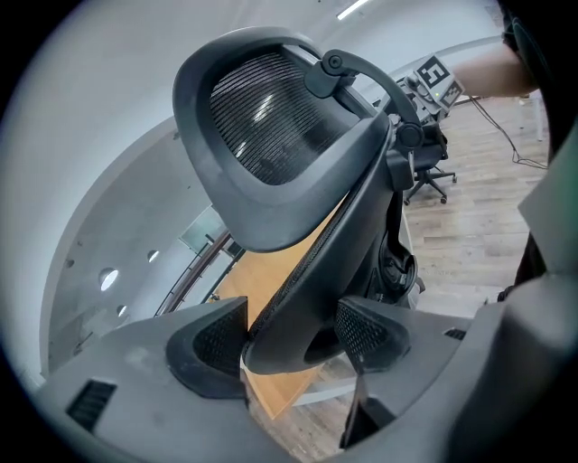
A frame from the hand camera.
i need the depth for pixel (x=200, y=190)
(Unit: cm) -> 477.2cm
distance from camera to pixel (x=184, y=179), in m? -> 3.718m
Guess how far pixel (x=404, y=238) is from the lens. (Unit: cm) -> 69.6cm
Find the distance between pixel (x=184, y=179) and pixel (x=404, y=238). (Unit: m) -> 5.494m
